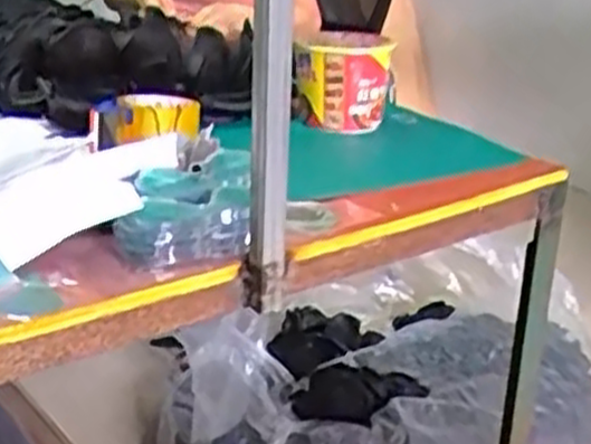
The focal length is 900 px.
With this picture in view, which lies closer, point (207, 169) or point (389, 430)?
point (207, 169)

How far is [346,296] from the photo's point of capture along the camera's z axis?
227.4 cm

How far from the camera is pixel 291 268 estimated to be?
2.852 feet

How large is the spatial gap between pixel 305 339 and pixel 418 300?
465 millimetres

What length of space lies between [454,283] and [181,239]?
155.7 cm

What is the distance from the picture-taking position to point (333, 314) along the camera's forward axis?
223.3 cm

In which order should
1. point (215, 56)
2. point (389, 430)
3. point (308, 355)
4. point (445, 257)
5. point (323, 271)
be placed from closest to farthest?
1. point (323, 271)
2. point (215, 56)
3. point (389, 430)
4. point (308, 355)
5. point (445, 257)

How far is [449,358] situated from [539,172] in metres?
0.957

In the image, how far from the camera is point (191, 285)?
2.611 feet

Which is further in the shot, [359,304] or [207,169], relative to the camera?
[359,304]

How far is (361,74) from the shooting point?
1.151 metres

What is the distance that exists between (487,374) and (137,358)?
0.864m

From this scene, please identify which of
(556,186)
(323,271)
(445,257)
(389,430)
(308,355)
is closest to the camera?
(323,271)

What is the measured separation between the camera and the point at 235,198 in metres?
0.895

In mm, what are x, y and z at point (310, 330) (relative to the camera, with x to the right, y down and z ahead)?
(33, 249, 2062)

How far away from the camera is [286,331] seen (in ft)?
6.637

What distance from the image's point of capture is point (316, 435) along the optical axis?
1.614 m

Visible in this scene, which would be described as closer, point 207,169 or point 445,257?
point 207,169

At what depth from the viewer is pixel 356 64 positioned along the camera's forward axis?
1.158 m

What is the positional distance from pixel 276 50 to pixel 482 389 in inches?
46.01

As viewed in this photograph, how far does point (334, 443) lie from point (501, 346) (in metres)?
0.479

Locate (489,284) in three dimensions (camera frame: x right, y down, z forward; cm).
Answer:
(47.4, 15.3, 218.3)

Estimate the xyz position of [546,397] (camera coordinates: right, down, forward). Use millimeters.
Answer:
(490, 342, 1744)
